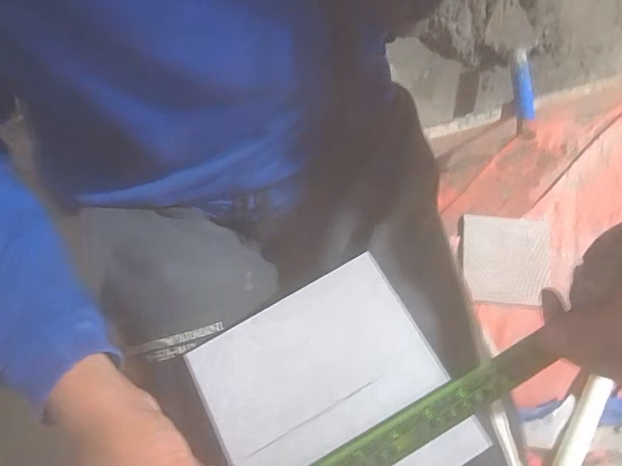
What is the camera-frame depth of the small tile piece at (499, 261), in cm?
79.1
